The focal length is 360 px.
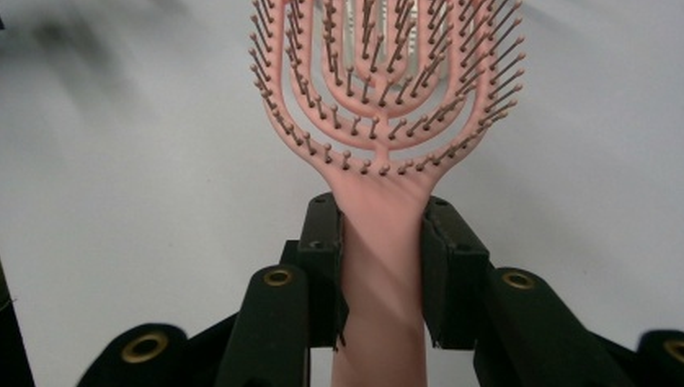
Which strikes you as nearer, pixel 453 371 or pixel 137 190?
pixel 453 371

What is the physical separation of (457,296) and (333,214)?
0.034 m

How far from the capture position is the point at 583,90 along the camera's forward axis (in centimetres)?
23.6

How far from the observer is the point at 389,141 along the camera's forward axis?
0.086 m

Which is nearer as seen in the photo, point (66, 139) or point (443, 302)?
point (443, 302)

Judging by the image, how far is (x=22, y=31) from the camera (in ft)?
1.129

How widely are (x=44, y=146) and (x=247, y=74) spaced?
0.162 metres

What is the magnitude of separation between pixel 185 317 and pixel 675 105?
1.060 ft

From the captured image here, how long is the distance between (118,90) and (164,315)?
7.72 inches

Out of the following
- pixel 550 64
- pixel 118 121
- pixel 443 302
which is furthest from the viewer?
pixel 118 121

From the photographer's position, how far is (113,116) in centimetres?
27.4

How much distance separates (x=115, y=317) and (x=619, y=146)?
31.3 centimetres

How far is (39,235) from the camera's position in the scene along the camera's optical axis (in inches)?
9.03

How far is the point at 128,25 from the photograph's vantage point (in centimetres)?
33.0

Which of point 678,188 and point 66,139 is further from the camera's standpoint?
point 66,139

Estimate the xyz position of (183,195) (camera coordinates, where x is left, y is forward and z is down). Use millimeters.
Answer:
(104, 232, 1)

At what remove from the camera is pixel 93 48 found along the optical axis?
0.319m

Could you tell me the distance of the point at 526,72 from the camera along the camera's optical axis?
25.0 centimetres

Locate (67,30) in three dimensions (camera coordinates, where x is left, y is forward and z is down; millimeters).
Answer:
(262, 337, -156)

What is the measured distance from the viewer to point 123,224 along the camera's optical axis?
0.227m

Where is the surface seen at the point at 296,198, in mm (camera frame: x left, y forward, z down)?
(28, 221, 3)

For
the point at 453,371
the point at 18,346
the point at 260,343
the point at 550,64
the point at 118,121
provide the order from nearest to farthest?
the point at 260,343 < the point at 453,371 < the point at 18,346 < the point at 550,64 < the point at 118,121

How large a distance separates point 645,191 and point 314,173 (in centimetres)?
19.2
